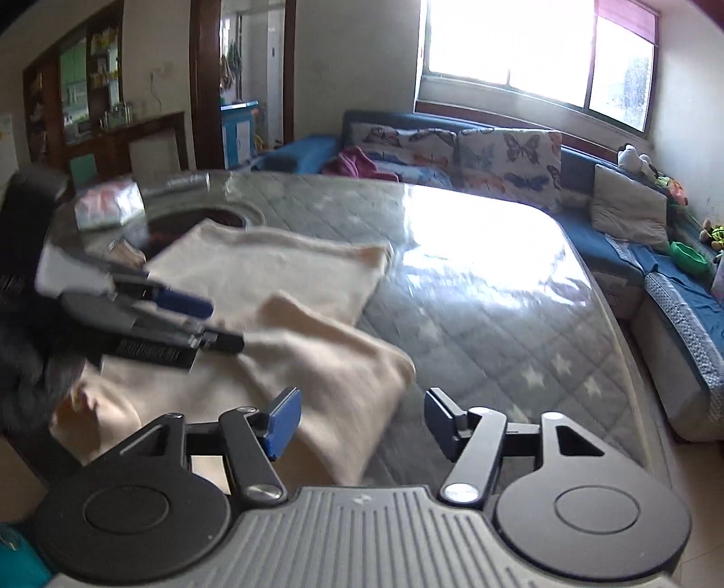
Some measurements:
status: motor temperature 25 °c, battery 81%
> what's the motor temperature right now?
the motor temperature is 25 °c.
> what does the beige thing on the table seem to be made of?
it seems to be made of soft fabric.
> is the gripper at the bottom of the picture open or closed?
it's open, with a clear gap between its two fingers.
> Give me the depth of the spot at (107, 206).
Depth: 44.8 centimetres.
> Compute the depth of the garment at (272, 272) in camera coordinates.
I'd say 35.3 centimetres.
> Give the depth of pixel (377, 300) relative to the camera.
Pixel (377, 300) sits about 33.1 centimetres away.
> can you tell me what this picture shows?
a gripper is held in front of a dark, shiny table with beige cloth on it, with another gripper on the left and a blue sofa with butterfly-print cushions by a bright window.
